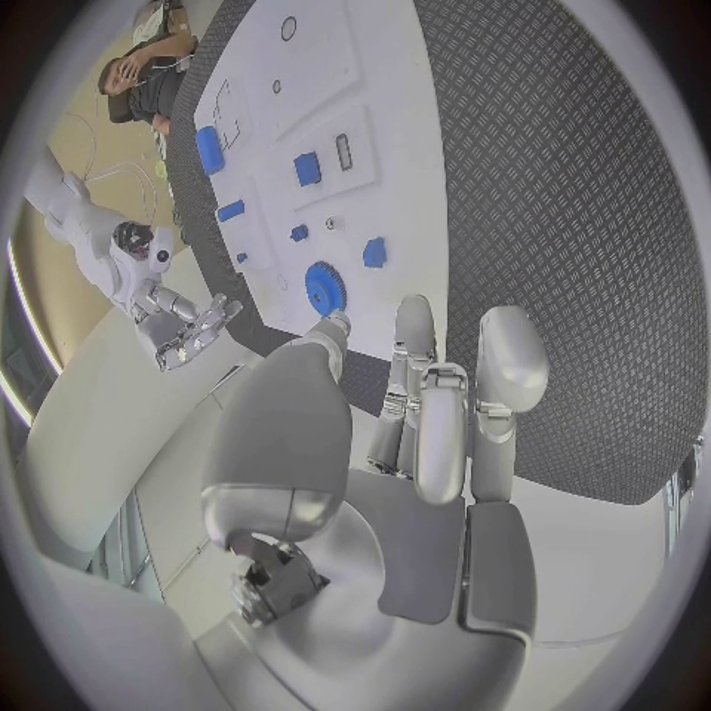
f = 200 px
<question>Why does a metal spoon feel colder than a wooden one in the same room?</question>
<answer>Metal conducts heat away from your hand faster than wood does.</answer>
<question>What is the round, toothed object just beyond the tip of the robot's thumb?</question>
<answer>A blue gear</answer>
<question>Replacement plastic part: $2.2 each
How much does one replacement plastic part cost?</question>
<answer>$2.2</answer>
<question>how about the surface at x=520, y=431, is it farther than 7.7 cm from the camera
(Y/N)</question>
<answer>Y</answer>
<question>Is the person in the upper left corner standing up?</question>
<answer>No, the person appears to be seated.</answer>
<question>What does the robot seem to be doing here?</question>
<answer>It seems to be reaching for parts on a white board, perhaps to fit them into matching places.</answer>
